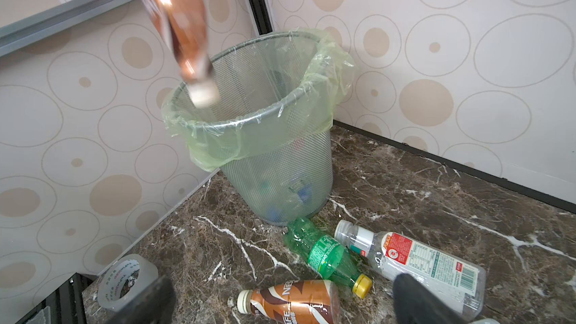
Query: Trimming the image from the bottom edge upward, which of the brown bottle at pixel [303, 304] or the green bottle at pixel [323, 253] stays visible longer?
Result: The green bottle
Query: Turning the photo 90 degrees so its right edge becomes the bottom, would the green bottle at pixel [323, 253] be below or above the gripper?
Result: Below
